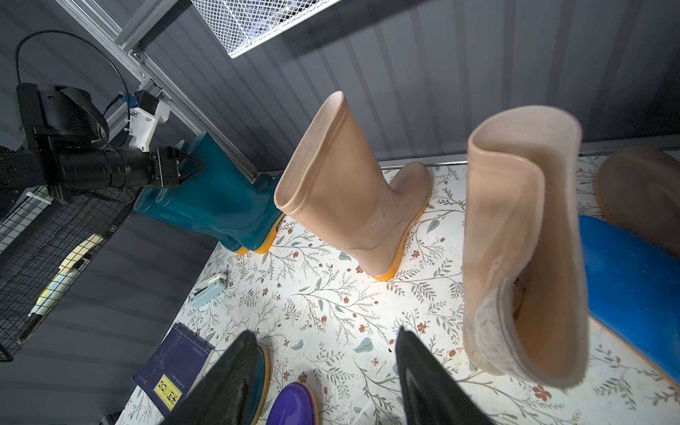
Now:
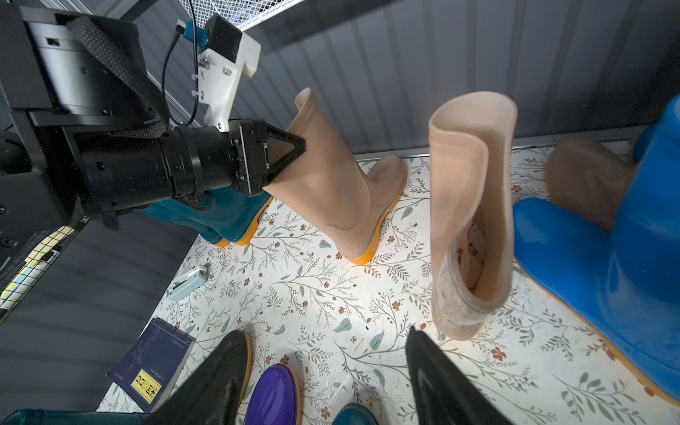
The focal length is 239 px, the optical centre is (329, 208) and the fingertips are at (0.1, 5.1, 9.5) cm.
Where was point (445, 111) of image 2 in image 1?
[488, 128]
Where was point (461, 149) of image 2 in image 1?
[508, 173]
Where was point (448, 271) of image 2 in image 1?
[494, 308]
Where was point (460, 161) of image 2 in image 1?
[507, 187]
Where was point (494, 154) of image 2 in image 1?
[553, 182]
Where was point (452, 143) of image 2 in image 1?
[497, 165]
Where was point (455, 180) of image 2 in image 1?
[499, 206]
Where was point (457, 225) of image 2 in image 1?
[503, 261]
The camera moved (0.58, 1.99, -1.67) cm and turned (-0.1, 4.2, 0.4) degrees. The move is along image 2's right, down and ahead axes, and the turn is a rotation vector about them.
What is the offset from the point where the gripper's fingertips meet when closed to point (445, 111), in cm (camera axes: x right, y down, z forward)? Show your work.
In image 1: (488, 128)
Lens distortion: small, but non-square pixels can throw off triangulation
Depth ≈ 19.6 cm
Right of the camera ≈ 9.6 cm
Down from the camera ≈ -7.4 cm
Offset = (right, down, depth) - fingertips = (9.6, -7.4, 19.6) - (0.1, 5.1, 9.5) = (9.5, -12.5, 10.1) cm
Between the fingers? no
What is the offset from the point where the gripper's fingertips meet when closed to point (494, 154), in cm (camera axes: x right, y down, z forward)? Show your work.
In image 1: (553, 182)
Lens distortion: small
Corrected for the turn = (553, 182) rotated by (0.1, -4.2, -0.4) degrees = (522, 182)
Disparity in x = 522 - 494 = 28 px
Pixels from centre = 522 - 329 = 193 px
Depth = (focal length · move right - pixels from centre · move ahead) / disparity = (239 · 0.58 - 193 · (-1.67)) / 28 = (138.62 - (-322.31)) / 28 = 460.93 / 28 = 16.5 cm
Right of the camera ≈ 11.5 cm
Down from the camera ≈ -3.5 cm
Offset = (right, down, depth) - fingertips = (11.5, -3.5, 16.5) - (0.1, 5.1, 9.5) = (11.4, -8.6, 7.0) cm
Between the fingers? no
